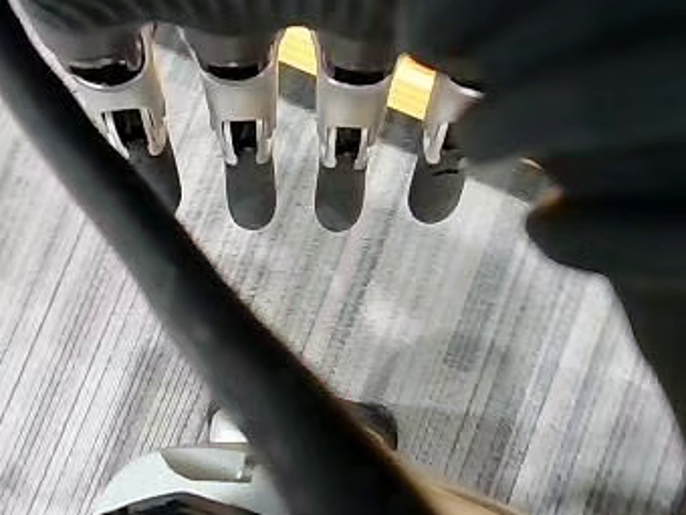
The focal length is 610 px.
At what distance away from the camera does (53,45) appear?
0.101m

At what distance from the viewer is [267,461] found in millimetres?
71

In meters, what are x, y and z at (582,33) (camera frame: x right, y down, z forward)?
(0.020, -0.019, 0.057)

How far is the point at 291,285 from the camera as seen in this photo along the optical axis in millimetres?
642

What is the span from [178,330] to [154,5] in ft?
0.150

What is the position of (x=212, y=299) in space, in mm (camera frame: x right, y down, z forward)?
(-16, 5, 73)

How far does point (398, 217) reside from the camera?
2.163ft

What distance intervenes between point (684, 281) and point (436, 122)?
0.088 metres

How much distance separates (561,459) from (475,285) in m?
0.199

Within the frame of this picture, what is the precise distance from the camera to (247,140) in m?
0.158

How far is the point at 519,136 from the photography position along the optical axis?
0.066 metres

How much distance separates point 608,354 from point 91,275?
1.798 feet

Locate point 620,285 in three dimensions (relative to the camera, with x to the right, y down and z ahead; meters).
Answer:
(0.028, 0.003, 0.065)

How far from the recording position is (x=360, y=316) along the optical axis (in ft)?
2.098

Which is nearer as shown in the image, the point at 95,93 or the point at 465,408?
the point at 95,93

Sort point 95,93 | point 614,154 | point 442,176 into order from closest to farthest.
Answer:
point 614,154, point 95,93, point 442,176

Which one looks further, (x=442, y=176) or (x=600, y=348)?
(x=600, y=348)

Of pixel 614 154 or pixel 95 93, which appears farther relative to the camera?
pixel 95 93

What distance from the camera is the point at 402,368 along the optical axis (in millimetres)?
633

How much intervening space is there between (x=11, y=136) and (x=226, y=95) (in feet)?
2.002

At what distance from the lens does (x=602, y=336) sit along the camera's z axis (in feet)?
2.142

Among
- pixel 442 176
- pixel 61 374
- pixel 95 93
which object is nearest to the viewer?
pixel 95 93

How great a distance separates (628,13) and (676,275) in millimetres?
23
